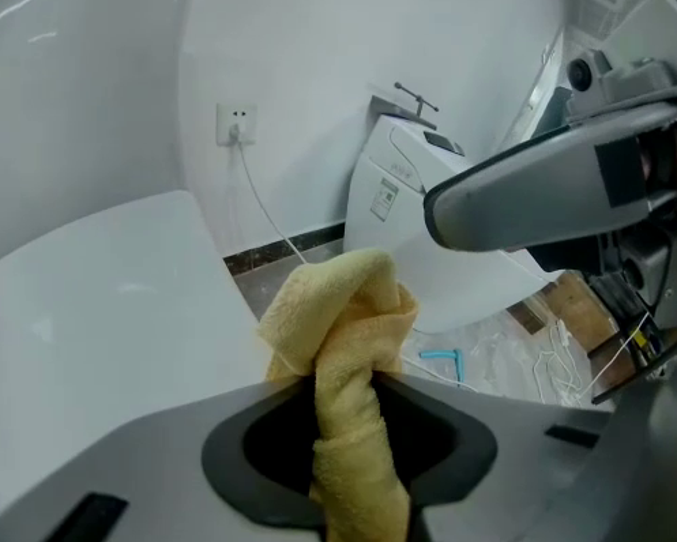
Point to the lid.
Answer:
(90, 322)

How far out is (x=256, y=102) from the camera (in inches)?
13.77

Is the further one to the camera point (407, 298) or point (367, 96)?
point (367, 96)

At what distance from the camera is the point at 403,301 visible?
0.390ft

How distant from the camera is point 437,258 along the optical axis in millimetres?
489

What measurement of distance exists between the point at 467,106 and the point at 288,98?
1.049 m

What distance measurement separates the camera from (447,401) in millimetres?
65

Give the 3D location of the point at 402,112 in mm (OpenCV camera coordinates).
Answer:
(181, -460, 494)

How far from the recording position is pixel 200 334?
0.368 feet

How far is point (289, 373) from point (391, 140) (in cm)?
56.5

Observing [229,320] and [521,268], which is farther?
[521,268]

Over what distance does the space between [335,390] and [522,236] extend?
97 mm

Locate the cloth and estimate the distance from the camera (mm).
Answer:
[348,390], 90 mm

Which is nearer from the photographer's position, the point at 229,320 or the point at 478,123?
the point at 229,320

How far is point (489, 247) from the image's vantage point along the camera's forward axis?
59 millimetres

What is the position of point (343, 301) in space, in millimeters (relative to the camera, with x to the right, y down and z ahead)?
(3, 15, 98)

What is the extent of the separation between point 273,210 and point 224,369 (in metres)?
0.551

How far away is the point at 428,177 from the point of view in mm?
424

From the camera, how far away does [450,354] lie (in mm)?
660
